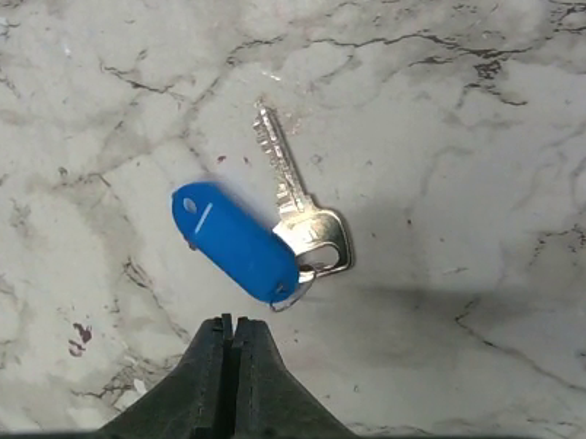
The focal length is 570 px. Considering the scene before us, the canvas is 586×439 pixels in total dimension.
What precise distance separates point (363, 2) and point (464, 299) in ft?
0.271

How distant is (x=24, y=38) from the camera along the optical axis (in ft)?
0.666

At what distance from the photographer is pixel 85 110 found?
0.654 feet

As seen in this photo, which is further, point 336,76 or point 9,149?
point 9,149

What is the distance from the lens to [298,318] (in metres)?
0.184

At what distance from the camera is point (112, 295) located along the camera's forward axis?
0.718 feet

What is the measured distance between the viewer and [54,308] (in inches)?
9.36

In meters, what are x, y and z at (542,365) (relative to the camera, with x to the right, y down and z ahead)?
(0.067, 0.039, 0.153)

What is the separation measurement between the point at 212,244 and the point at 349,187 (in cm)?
4.8

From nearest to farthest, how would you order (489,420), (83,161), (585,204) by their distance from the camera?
(585,204) → (489,420) → (83,161)

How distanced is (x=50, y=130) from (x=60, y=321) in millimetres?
83

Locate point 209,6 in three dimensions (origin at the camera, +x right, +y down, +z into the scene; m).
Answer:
(-0.024, -0.061, 0.168)

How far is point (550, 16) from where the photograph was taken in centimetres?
13.2

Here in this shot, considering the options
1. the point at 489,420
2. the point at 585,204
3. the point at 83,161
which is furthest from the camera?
the point at 83,161

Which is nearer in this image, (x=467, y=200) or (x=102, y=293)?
(x=467, y=200)

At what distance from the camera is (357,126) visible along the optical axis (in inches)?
6.22

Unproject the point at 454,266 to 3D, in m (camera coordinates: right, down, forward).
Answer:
(0.043, 0.013, 0.157)

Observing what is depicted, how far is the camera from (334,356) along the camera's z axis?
0.595 feet

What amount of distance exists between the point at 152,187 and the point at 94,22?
0.057m

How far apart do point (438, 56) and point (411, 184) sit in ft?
0.108

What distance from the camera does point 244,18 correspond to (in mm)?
164

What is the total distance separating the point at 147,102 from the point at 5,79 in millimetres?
68
